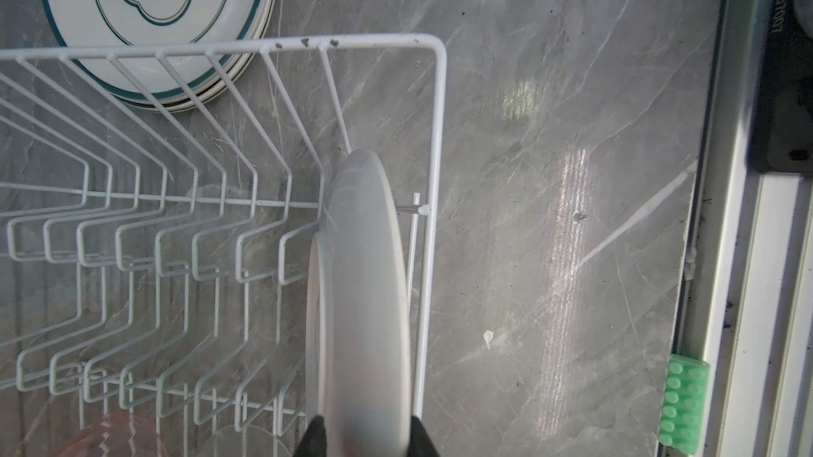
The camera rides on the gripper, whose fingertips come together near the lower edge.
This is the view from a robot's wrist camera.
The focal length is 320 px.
offset from gripper axis to the white plate near (101, 11)	196 millimetres left, 134 millimetres up
fingertip distance (the small green block near (687, 372))	255 millimetres
depth reading for the white plate near (101, 11)	240 millimetres
